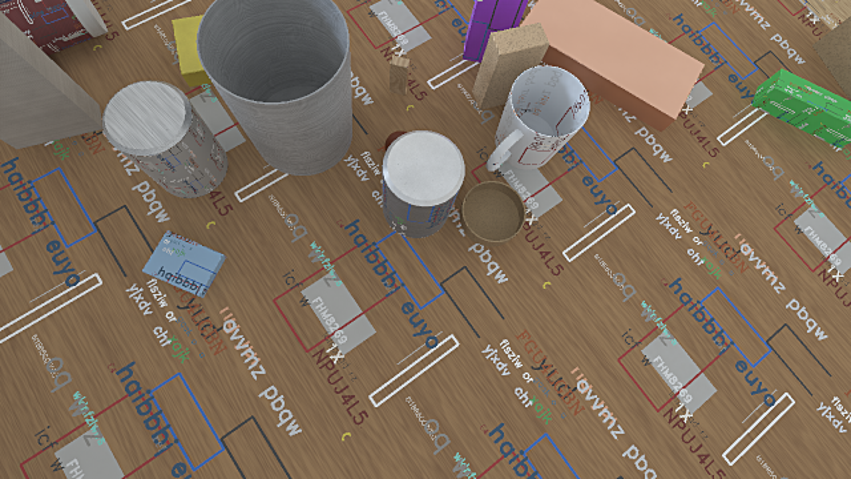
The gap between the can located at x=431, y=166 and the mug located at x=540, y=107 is 0.041 metres.
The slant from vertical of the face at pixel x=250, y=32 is 2 deg.
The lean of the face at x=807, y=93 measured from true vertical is 89 deg.
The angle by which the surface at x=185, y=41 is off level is 0 deg.
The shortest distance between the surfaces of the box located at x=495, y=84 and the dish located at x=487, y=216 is 0.100 metres.
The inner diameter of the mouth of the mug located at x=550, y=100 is 0.080 metres.
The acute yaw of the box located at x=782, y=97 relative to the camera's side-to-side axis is 27 deg.
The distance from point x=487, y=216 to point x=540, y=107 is 0.144 metres.
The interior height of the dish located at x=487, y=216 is 0.018 metres.
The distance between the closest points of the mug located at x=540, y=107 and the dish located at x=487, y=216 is 0.011 metres.
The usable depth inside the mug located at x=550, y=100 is 0.082 metres.
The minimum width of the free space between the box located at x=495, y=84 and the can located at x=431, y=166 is 0.109 metres.
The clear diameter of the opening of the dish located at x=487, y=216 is 0.066 metres.
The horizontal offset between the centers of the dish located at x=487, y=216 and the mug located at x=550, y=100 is 0.106 metres.
